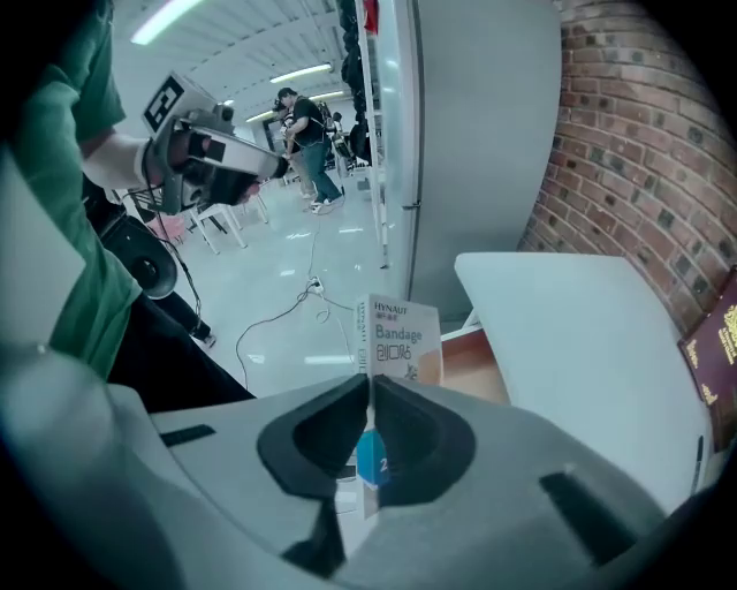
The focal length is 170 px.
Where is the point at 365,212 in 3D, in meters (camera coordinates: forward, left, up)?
(2.133, 0.082, 1.008)

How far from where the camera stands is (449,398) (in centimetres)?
7.2

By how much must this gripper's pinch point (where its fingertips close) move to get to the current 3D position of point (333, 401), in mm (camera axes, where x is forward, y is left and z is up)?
(-29, 12, -2)

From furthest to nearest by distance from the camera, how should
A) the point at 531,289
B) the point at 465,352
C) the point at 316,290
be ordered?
the point at 316,290
the point at 465,352
the point at 531,289

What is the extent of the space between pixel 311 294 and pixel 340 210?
1533 millimetres

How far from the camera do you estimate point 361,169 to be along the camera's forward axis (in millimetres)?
2149

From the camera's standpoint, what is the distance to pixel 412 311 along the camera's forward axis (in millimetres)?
140

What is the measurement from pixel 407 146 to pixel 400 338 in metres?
0.50

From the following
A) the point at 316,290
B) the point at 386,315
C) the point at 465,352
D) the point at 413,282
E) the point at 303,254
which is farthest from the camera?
the point at 303,254

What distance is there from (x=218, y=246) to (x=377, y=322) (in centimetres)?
303.6

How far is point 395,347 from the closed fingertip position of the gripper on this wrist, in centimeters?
3.3

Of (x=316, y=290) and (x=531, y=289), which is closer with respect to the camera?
(x=531, y=289)

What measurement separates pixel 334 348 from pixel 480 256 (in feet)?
2.93

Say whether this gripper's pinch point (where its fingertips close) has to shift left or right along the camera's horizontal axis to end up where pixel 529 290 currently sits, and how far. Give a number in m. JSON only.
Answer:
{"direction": "right", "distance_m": 0.214}

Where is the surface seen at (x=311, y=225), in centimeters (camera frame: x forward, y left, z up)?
(202.9, 75.4, 81.5)

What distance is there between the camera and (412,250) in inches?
25.43

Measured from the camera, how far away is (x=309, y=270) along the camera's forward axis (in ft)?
4.69

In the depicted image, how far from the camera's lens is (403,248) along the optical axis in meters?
0.64

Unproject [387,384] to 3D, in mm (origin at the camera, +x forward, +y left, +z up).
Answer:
(98, -9, -57)

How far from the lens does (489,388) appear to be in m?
0.30

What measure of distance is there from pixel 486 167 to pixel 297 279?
4.534 ft

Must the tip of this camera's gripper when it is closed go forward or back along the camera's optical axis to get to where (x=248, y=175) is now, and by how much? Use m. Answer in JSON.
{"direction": "forward", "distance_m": 0.034}

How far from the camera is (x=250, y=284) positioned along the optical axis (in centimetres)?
138.6

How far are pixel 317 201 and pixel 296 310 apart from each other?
2182 mm

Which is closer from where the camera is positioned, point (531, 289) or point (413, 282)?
point (531, 289)

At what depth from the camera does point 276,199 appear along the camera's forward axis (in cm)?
304.3

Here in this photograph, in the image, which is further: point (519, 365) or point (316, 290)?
point (316, 290)
